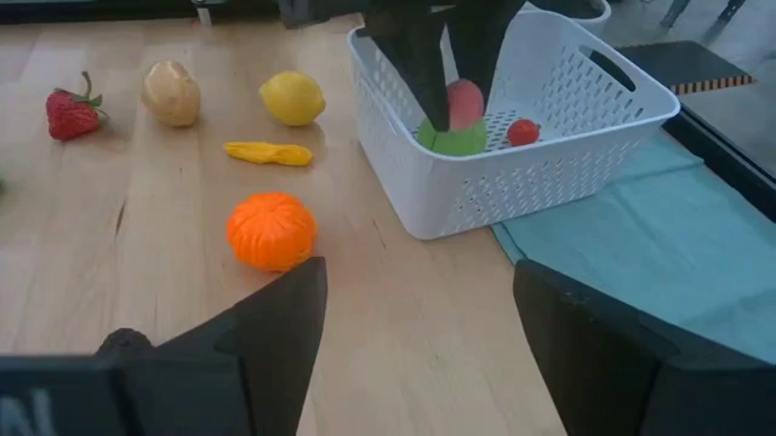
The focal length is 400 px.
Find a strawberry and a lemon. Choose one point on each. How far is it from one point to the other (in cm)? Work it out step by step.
Strawberry: at (70, 112), depth ≈ 29.0 cm
Lemon: at (294, 98), depth ≈ 31.3 cm
Gap in the image plane ≈ 16.1 cm
Depth gap = 31.3 - 29.0 = 2.3 cm
Distance = √(gap in the image plane² + depth gap²) = √(16.1² + 2.3²) = 16.3 cm
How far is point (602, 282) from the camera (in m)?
0.262
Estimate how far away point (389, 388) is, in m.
0.210
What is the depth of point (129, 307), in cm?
22.3
